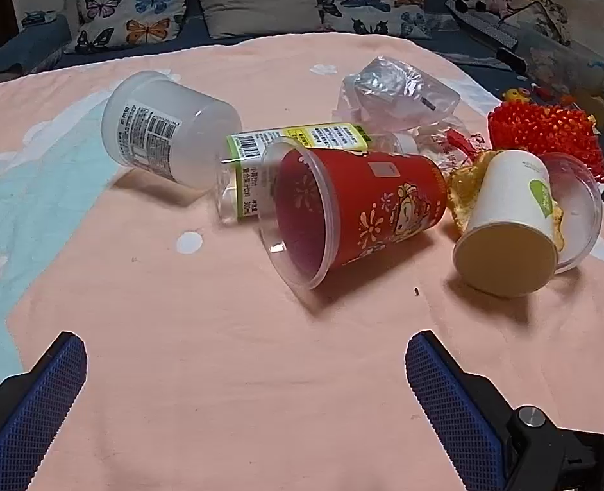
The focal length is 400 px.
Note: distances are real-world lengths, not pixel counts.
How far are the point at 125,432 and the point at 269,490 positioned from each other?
0.080 metres

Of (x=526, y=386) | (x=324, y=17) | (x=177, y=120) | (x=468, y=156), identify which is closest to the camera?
(x=526, y=386)

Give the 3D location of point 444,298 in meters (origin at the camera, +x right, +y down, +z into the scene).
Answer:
(0.097, 0.036, 0.254)

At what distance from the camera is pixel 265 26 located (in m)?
1.730

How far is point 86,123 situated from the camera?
405 millimetres

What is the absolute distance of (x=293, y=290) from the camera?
25.4 centimetres

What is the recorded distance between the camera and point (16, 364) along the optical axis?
0.625 ft

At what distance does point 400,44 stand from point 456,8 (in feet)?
6.229

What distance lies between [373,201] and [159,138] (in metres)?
0.164

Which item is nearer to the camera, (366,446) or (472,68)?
(366,446)

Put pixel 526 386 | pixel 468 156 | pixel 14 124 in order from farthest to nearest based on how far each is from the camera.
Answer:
pixel 14 124, pixel 468 156, pixel 526 386

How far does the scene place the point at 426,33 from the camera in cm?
186.5

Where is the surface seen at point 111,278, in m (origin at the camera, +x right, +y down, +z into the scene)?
(-0.130, 0.024, 0.249)

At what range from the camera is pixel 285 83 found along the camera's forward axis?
487mm

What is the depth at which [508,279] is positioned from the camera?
23.7cm

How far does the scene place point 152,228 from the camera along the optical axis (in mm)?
288

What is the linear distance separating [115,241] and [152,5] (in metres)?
1.803

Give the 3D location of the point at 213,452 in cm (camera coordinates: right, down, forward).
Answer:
(-4.1, 10.4, 17.5)

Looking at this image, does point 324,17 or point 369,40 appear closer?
point 369,40

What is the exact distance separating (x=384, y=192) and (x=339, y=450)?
145 millimetres

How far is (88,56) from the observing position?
1469 mm

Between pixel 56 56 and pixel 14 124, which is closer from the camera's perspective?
pixel 14 124

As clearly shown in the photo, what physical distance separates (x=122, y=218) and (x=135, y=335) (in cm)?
11.7
